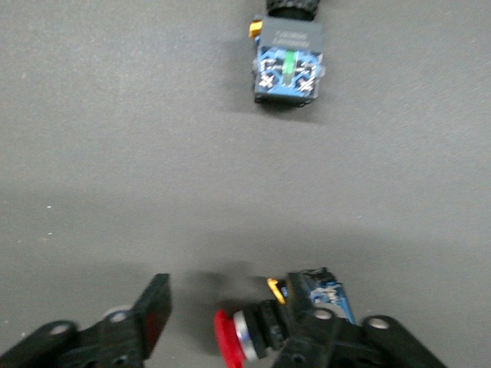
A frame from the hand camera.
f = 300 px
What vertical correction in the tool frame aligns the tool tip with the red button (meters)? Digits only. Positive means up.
-0.027
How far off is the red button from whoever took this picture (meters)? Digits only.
0.165
